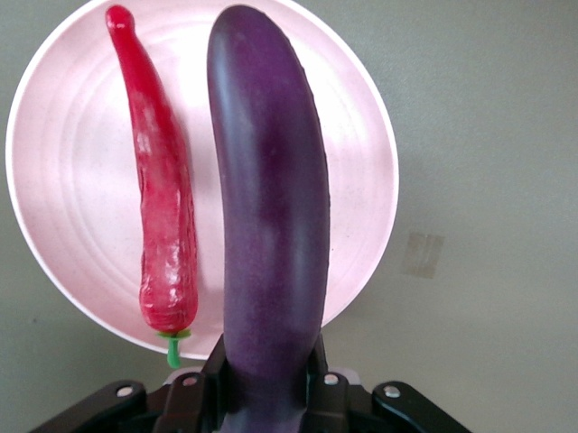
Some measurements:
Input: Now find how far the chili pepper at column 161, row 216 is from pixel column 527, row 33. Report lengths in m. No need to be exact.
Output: The distance is about 0.22 metres.
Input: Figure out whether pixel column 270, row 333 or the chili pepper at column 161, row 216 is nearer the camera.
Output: The nearer one is pixel column 270, row 333.
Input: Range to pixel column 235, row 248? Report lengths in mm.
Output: 123 millimetres, roughly.
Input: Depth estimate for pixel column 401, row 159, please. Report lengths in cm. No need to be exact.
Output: Looks like 20 centimetres.
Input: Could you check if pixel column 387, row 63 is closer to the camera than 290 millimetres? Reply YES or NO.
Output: YES
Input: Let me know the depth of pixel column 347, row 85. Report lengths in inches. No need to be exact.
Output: Approximately 7 inches.
